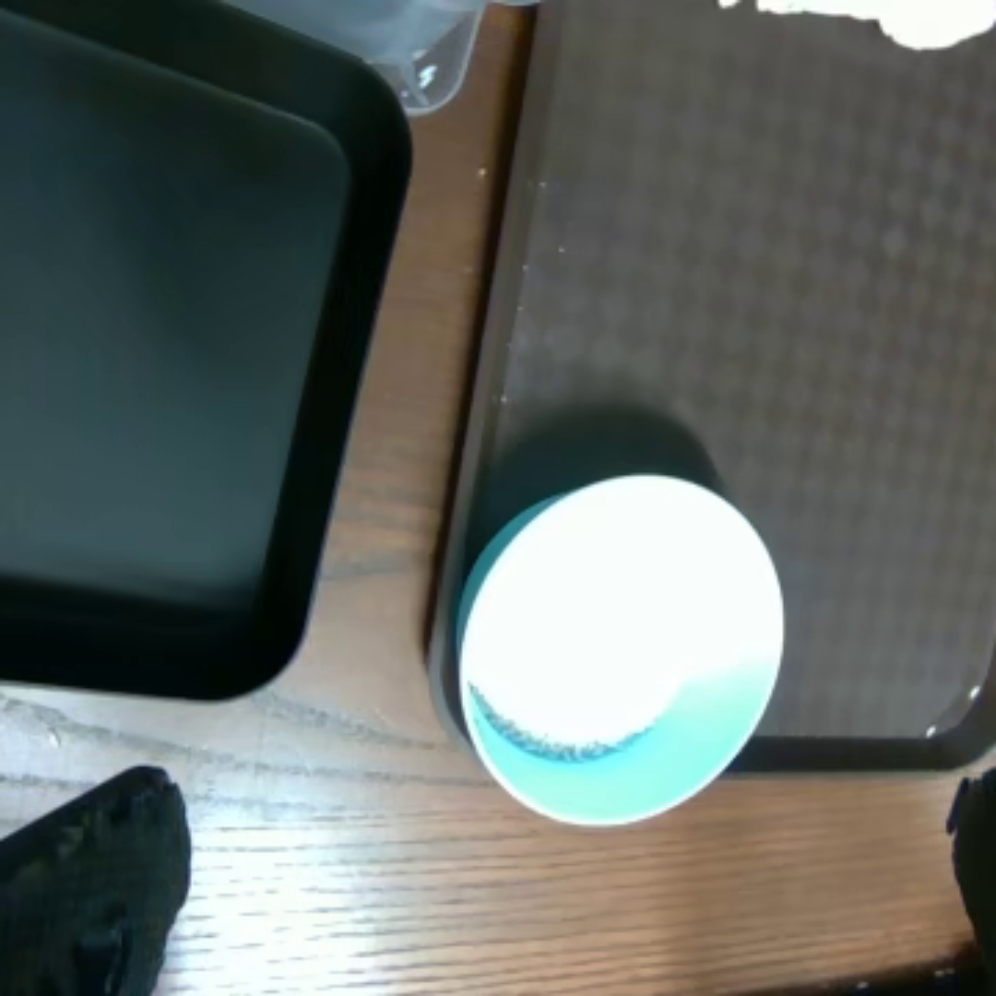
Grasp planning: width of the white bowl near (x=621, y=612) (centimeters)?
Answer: 11.5 cm.
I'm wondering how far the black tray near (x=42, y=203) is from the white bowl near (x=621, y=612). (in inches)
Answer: 8.9 in.
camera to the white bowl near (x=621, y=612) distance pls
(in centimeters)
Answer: 33.3 cm.
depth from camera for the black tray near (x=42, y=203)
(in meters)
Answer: 0.253 m.
